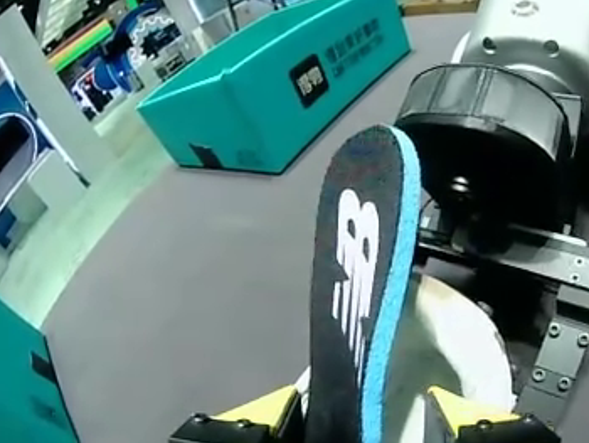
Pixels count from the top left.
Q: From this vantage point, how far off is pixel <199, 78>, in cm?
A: 62.2 cm
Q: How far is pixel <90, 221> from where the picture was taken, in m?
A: 3.337 m
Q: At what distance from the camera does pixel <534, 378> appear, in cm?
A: 10.9 cm
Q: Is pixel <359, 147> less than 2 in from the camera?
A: no
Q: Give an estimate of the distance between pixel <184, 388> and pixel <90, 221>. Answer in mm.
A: 3714 mm
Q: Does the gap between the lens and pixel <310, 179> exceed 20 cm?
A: yes
